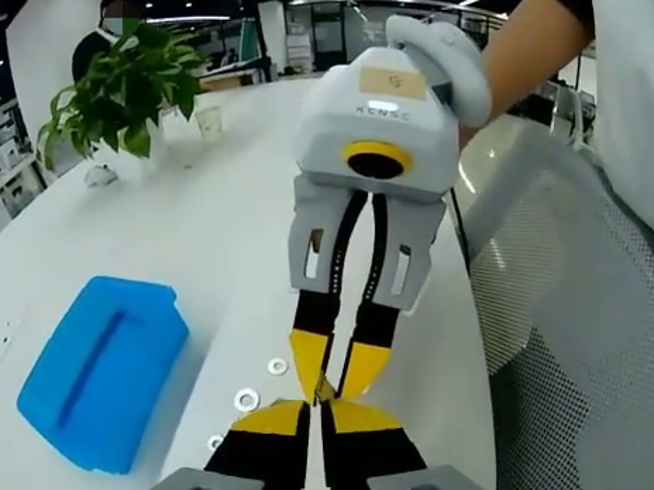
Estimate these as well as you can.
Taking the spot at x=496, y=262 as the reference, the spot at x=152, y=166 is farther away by 31 cm.
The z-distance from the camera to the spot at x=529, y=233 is 25 cm.
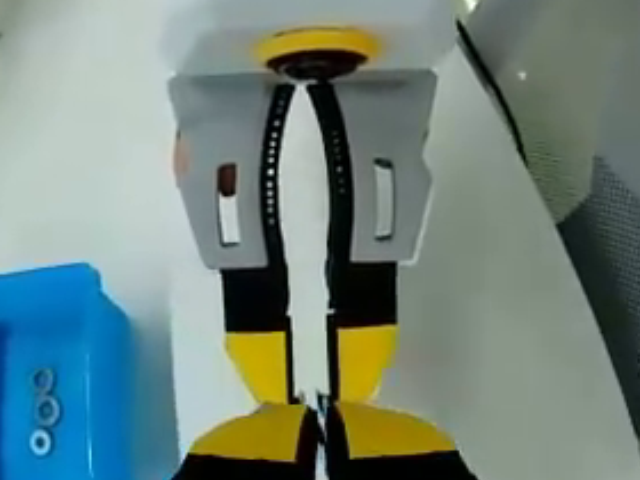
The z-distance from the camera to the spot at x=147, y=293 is 28 cm.
